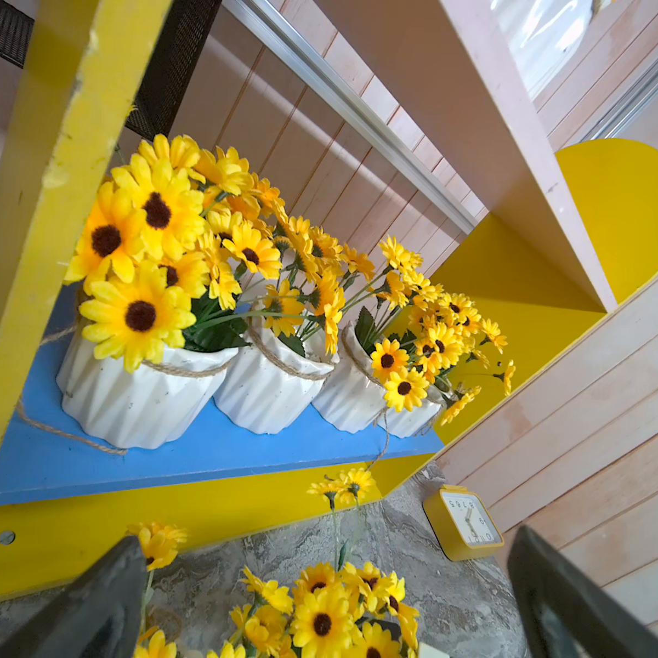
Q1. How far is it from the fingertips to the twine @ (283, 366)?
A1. 18.1 centimetres

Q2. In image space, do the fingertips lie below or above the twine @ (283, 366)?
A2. Below

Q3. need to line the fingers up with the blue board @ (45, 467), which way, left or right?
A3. Left

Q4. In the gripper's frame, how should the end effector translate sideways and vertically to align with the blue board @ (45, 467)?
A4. Left 14.8 centimetres; down 5.7 centimetres

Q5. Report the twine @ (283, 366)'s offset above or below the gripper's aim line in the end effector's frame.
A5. Down 5.2 centimetres

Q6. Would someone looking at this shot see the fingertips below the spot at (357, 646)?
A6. No

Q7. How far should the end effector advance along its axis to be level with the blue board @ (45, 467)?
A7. 8.2 centimetres

